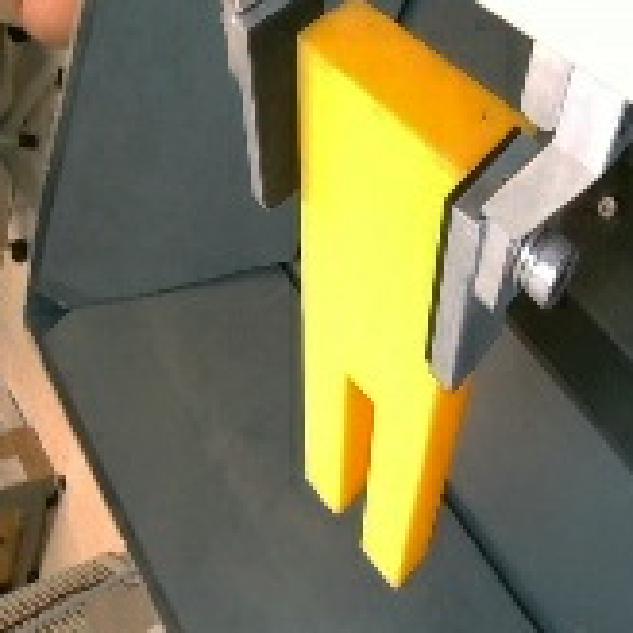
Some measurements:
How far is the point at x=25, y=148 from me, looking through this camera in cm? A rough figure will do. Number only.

214

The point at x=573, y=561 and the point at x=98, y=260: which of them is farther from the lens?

point at x=98, y=260

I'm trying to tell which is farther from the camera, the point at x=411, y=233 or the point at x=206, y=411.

point at x=206, y=411

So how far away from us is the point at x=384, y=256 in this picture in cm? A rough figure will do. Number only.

14

